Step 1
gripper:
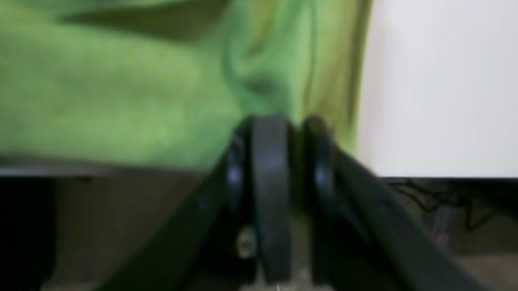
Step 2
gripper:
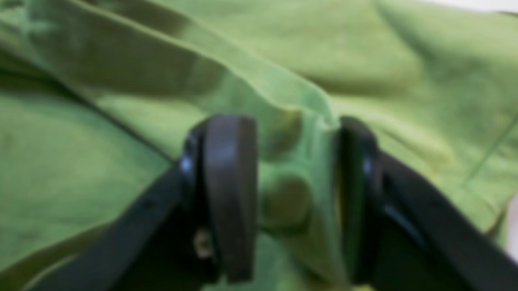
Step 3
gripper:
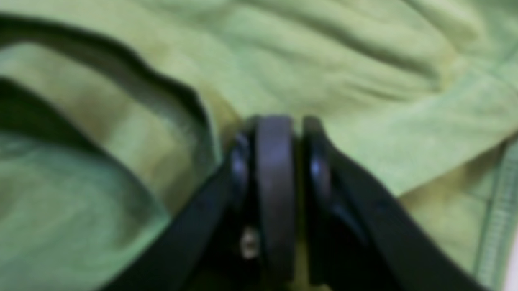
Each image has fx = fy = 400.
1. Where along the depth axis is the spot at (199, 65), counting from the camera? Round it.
approximately 12 centimeters
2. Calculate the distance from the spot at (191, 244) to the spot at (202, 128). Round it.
approximately 5 centimeters
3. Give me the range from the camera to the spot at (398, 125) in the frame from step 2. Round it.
approximately 15 centimeters
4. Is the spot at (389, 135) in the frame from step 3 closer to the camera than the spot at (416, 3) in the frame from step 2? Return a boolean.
true
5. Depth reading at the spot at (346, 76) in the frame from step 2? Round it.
approximately 15 centimeters
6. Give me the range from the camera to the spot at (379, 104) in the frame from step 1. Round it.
approximately 15 centimeters
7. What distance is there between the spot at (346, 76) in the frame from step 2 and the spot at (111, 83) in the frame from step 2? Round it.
approximately 8 centimeters
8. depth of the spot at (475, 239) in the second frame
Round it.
approximately 7 centimeters
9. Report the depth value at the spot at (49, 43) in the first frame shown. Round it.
approximately 12 centimeters
